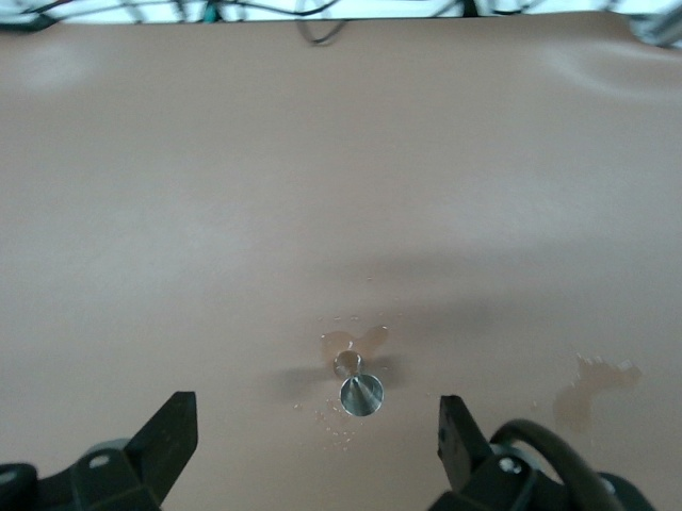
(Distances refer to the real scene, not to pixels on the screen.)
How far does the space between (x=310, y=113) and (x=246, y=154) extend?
101mm

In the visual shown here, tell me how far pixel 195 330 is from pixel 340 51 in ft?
1.373

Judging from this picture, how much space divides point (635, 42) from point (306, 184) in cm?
52.1

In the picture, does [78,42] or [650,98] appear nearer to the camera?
[78,42]

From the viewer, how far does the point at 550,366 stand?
23.30 inches

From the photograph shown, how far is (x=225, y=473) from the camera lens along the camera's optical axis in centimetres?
54.7

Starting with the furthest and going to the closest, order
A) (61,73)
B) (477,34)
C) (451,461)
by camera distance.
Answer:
(477,34) > (61,73) > (451,461)

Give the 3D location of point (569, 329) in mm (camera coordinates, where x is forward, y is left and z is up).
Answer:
(594, -326, -101)

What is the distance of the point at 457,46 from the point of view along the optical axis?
56.9 centimetres

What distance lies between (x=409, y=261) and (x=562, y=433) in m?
0.340

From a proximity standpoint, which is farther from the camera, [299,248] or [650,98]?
[650,98]

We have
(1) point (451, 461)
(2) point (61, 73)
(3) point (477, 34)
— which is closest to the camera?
(1) point (451, 461)

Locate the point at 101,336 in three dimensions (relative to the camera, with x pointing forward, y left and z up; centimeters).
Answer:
(52.8, 31.2, -9.9)

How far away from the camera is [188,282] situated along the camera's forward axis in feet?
1.763

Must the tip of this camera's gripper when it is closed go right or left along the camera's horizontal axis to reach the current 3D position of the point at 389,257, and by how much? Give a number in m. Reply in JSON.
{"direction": "right", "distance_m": 0.072}

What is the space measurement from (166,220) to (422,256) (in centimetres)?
34.2

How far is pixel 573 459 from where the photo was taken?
0.106m

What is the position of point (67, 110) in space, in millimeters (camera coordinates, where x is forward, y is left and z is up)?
(517, 350, 190)

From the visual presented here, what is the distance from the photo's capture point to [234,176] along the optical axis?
540mm

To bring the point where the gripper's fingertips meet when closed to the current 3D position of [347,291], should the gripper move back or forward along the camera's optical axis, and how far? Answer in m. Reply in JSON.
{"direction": "forward", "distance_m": 0.395}

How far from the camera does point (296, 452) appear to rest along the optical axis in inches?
21.90

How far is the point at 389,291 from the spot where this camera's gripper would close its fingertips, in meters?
0.408

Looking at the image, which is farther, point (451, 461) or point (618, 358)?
point (618, 358)

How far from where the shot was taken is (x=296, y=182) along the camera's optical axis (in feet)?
1.801

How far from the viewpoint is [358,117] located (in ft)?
1.825

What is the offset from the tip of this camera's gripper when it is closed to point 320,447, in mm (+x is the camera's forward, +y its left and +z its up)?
(395, 22, -193)

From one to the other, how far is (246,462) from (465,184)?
48.1 centimetres
